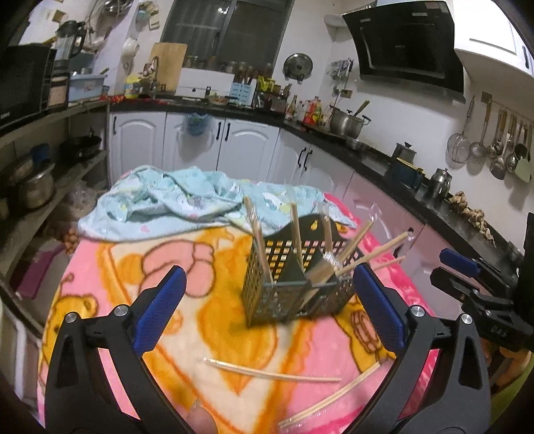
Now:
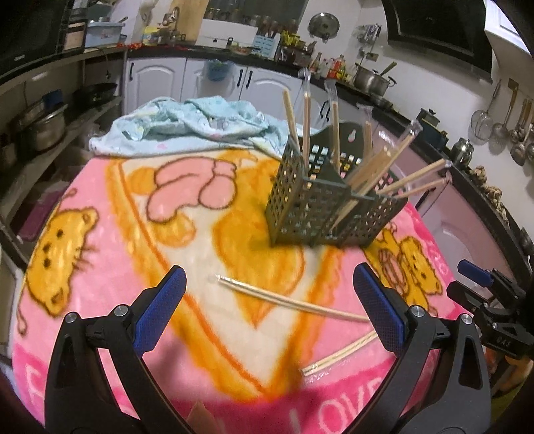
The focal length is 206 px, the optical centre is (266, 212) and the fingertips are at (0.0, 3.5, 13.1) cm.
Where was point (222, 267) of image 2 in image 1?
[207, 350]
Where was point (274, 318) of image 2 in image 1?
[253, 386]
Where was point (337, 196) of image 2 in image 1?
[299, 290]
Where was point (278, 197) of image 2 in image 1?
[249, 289]
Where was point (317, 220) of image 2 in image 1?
[287, 302]
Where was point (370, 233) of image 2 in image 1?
[339, 303]
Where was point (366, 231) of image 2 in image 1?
[334, 303]
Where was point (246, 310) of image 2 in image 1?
[229, 382]
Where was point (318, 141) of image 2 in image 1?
[282, 236]
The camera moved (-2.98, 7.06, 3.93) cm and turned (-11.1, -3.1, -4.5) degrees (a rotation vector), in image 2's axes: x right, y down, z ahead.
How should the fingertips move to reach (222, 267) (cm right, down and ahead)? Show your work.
In image 1: (207, 350)
Lens distortion: too large to triangulate
Estimated depth ≈ 22.0 cm
Right of the camera ≈ -4.9 cm
Down from the camera ≈ 6.1 cm
From the fingertips = (right, down, depth) − fingertips = (-4.9, 6.1, 22.0) − (0.0, 3.5, 13.1) = (-4.9, 2.6, 8.9) cm
Is that point where the fingertips would close? no
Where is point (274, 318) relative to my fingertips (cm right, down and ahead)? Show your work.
In image 1: (253, 386)
Lens distortion: too large to triangulate
Estimated depth ≈ 19.2 cm
Right of the camera ≈ 0.8 cm
Down from the camera ≈ 10.9 cm
From the fingertips = (right, down, depth) − fingertips = (0.8, 10.9, 19.2) − (0.0, 3.5, 13.1) = (0.8, 7.4, 6.1) cm
Is that point where the fingertips would close? no
